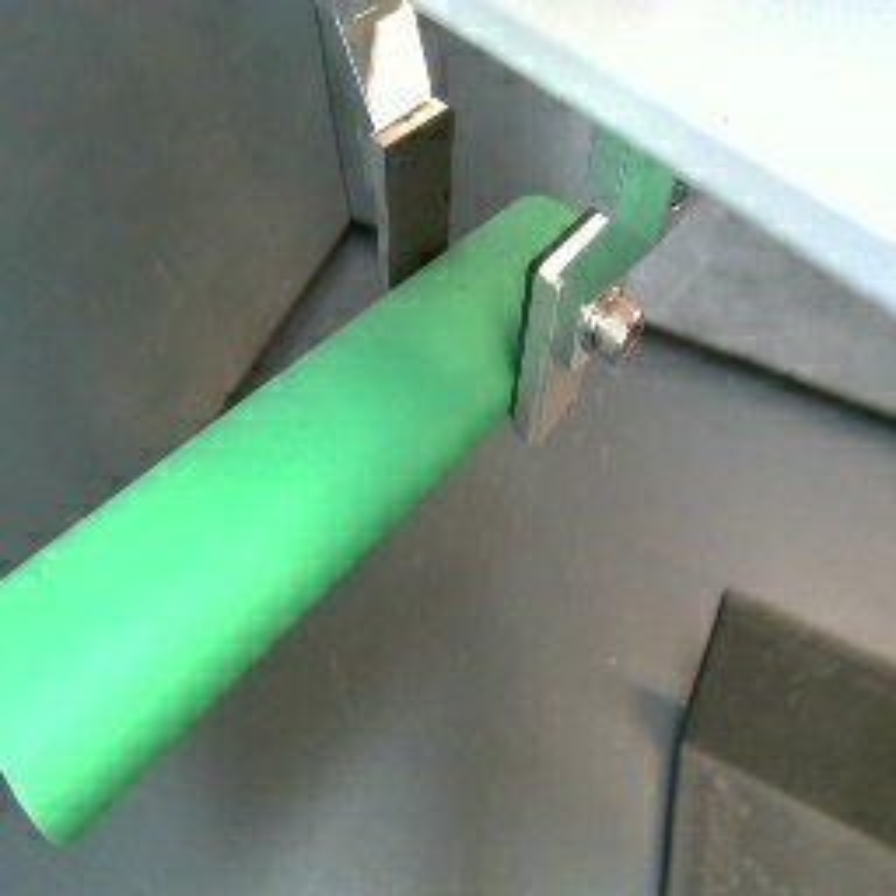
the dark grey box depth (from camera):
17.1 centimetres
